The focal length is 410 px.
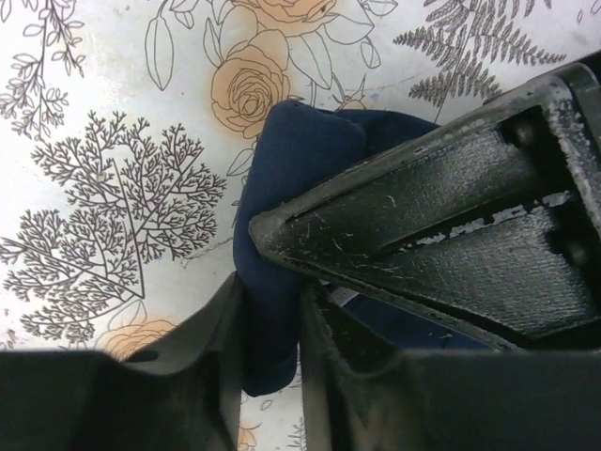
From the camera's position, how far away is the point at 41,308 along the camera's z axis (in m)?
0.130

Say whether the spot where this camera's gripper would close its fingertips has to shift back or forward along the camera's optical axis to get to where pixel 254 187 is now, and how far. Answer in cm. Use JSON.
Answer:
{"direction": "back", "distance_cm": 2.6}

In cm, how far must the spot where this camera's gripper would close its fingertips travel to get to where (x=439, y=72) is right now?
9.8

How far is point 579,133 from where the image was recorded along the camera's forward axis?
8.3 cm

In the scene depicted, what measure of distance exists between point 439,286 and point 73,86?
118 millimetres

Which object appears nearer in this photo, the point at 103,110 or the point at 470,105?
the point at 103,110

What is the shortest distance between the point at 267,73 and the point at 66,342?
0.115m

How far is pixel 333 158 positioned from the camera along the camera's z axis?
0.394 feet

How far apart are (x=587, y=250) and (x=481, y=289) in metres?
0.024

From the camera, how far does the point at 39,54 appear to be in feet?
0.360

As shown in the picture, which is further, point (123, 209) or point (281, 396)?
point (281, 396)

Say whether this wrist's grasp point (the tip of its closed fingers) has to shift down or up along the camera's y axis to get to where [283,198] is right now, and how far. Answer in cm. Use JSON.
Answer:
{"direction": "up", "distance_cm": 2.8}

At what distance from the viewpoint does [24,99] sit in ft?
0.366

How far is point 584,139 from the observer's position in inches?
3.28

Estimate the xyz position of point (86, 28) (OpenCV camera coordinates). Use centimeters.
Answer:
(-6.1, -5.6, 11.2)

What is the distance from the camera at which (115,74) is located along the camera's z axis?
0.387 ft

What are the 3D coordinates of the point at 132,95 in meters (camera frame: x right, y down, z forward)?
(-0.051, -0.040, 0.121)

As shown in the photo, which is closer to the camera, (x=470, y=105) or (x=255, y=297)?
(x=255, y=297)

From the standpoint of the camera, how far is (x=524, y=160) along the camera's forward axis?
0.308ft

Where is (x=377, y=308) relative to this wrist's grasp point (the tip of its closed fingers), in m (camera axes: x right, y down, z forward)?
(0.040, 0.011, 0.006)

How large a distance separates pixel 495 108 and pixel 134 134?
0.100 meters

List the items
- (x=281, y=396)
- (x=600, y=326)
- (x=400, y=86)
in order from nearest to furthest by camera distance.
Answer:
1. (x=600, y=326)
2. (x=400, y=86)
3. (x=281, y=396)

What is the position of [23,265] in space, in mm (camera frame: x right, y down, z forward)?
(-89, 13, 124)

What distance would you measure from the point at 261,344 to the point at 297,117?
72 millimetres

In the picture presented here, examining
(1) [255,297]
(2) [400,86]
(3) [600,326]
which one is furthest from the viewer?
(2) [400,86]

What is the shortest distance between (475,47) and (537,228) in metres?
0.089

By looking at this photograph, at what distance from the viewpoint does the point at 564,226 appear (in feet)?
0.317
